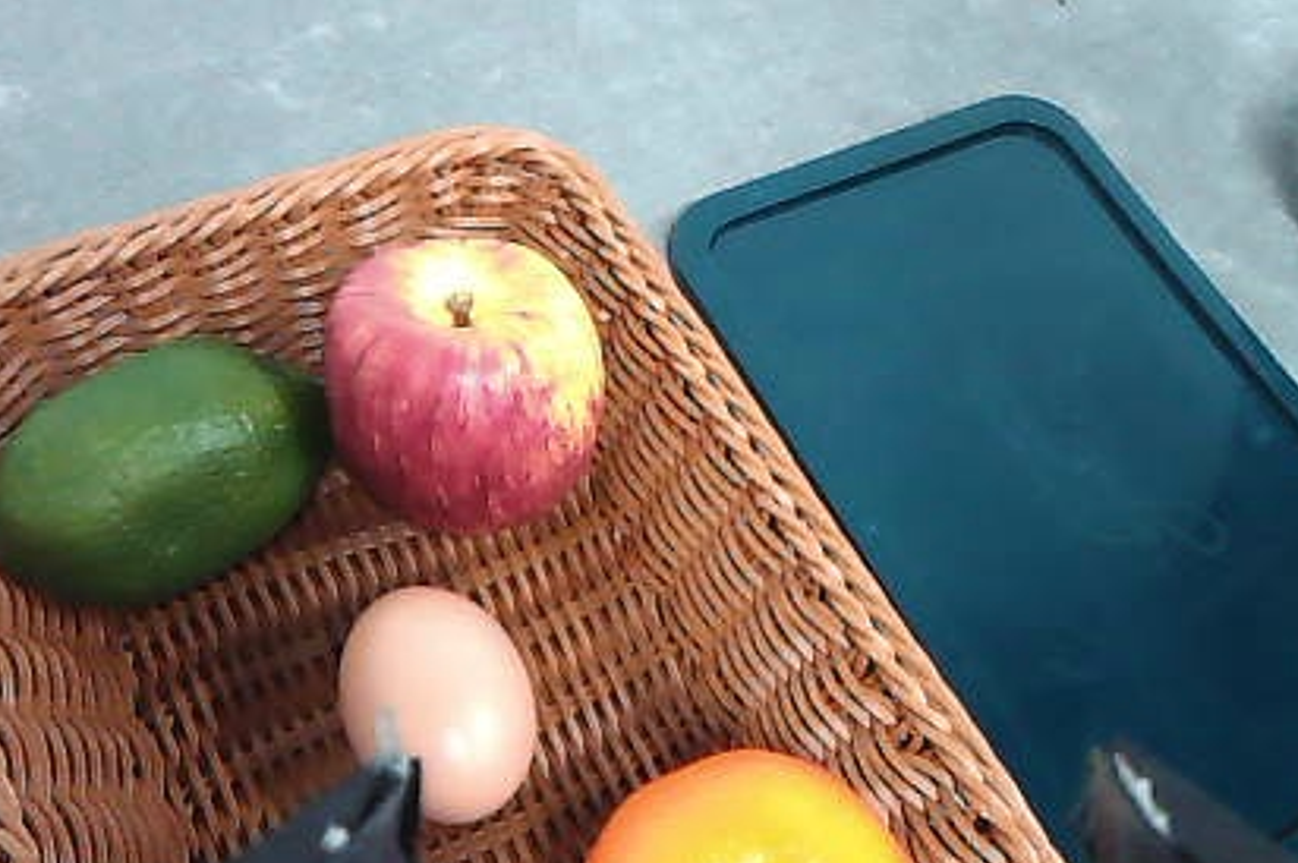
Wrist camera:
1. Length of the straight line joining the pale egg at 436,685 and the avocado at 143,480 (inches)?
3.3 inches
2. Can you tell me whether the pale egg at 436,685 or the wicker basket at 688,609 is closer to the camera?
the pale egg
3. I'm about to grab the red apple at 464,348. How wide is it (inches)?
2.6 inches
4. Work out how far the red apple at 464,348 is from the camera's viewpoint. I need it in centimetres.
34.3 centimetres
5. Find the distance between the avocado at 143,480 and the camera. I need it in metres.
0.337 metres
